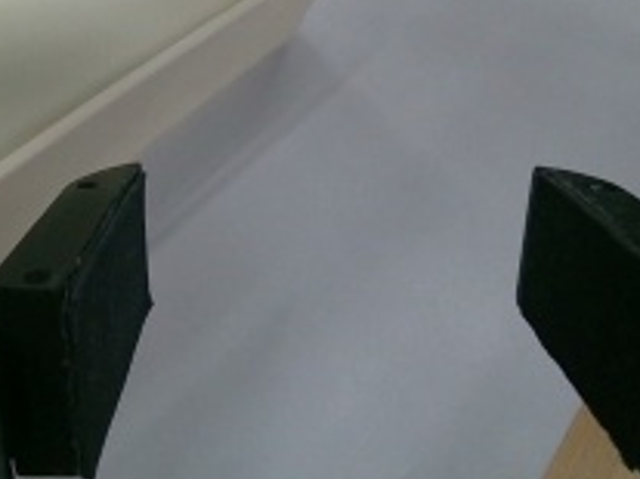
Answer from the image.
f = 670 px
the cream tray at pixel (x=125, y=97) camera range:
14.6 cm.
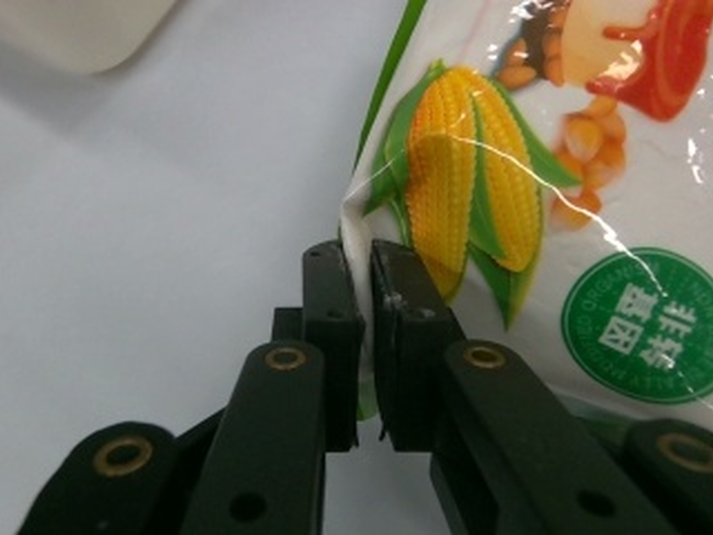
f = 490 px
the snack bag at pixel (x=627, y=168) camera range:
9.1 cm.
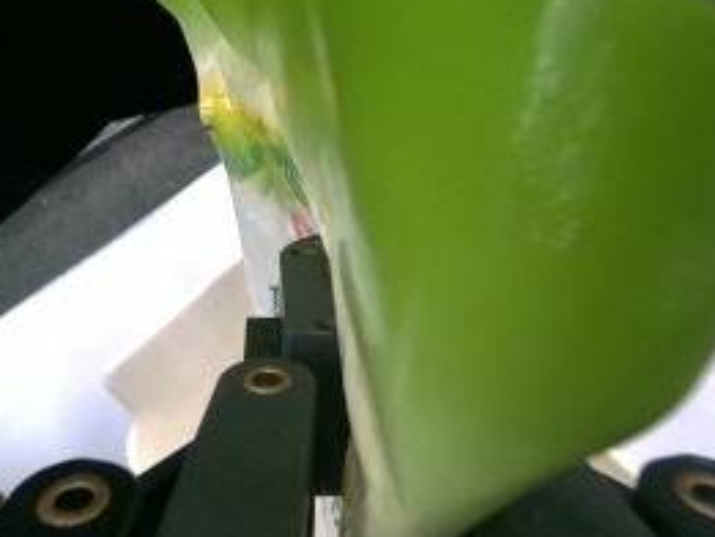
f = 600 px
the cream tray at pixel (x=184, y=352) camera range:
26.1 cm.
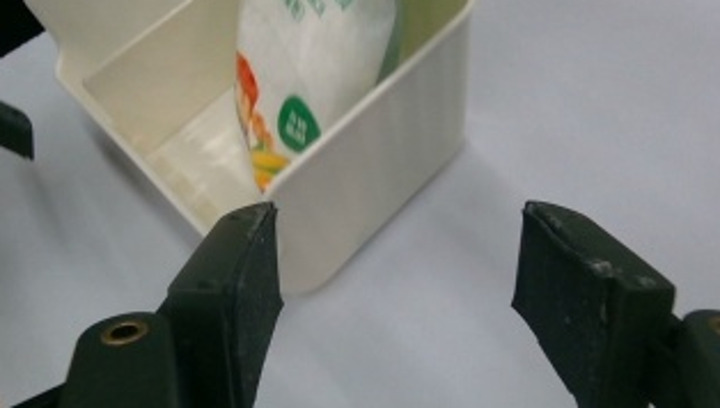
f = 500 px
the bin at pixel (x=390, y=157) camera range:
20.7 cm.
